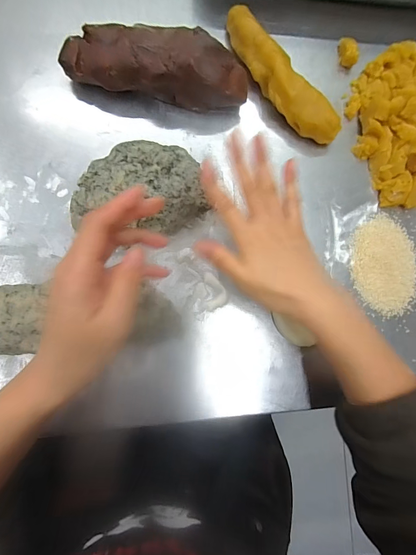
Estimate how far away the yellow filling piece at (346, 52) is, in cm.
38.2
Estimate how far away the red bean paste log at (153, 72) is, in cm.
33.8
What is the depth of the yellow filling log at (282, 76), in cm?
35.6
